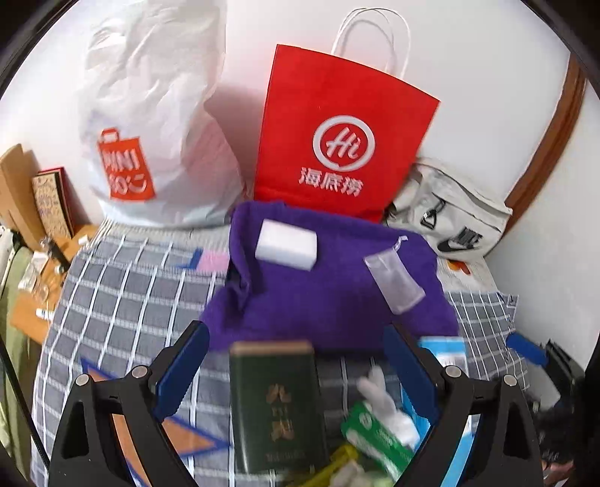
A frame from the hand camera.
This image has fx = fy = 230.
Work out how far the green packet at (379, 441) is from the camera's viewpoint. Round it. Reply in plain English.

The camera's distance to the green packet at (379, 441) comes out to 17 cm.

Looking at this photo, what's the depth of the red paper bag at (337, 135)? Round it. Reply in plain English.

Along the camera's viewing axis, the red paper bag at (337, 135) is 27 cm out.

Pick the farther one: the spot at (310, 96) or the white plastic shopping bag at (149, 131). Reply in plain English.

For the spot at (310, 96) versus the white plastic shopping bag at (149, 131), the deeper object is the spot at (310, 96).

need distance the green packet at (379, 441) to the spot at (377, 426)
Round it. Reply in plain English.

The estimated distance from the spot at (377, 426) to the green packet at (379, 441) is 2 cm.

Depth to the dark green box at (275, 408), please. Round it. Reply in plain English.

The range from the camera to the dark green box at (275, 408) is 16 cm.

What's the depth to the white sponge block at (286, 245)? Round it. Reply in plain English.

The image puts the white sponge block at (286, 245) at a depth of 30 cm.

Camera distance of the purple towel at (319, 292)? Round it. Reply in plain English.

From where the picture was taken, the purple towel at (319, 292) is about 31 cm away.

